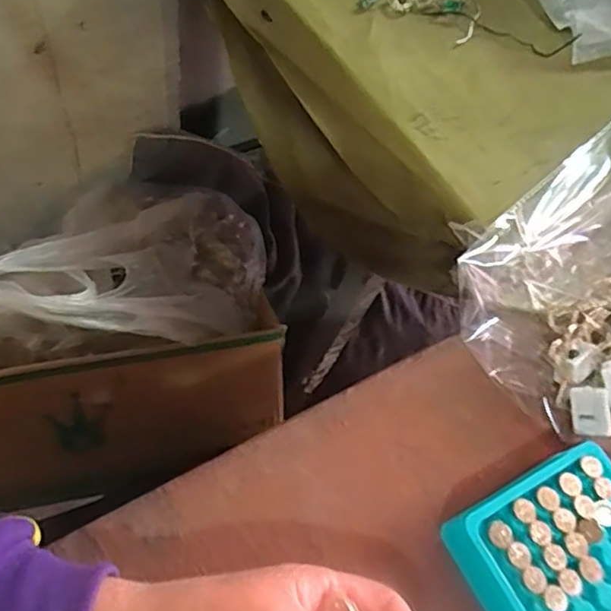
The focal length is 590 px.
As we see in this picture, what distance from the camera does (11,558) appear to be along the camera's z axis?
0.895 ft

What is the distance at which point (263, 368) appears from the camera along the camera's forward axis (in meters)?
0.643

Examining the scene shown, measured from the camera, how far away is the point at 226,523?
1.072 ft

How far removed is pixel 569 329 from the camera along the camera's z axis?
1.285ft

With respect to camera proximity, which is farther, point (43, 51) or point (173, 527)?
point (43, 51)

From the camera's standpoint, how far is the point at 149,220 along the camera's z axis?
25.61 inches

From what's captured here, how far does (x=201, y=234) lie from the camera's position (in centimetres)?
72.9

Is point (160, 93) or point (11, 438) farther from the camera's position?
point (160, 93)

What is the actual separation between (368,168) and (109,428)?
38.2cm

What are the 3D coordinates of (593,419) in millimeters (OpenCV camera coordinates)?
(166, 64, 381)

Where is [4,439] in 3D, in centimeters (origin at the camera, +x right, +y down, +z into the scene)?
(-30.6, 13.6, 58.4)

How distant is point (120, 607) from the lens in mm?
260

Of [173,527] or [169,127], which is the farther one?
[169,127]

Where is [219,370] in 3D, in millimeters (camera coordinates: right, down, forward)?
(-93, 67, 627)

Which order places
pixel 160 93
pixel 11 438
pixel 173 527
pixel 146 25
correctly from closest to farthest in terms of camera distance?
pixel 173 527 → pixel 11 438 → pixel 146 25 → pixel 160 93

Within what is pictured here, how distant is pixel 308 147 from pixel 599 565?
15.67 inches

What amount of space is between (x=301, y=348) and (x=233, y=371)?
0.213 m

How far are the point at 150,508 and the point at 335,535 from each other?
0.326 feet

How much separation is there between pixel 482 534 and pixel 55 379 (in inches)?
16.41

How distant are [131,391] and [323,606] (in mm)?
377

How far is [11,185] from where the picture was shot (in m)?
0.712

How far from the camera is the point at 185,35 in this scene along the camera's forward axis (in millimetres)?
837

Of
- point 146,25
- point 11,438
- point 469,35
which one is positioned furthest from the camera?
point 146,25
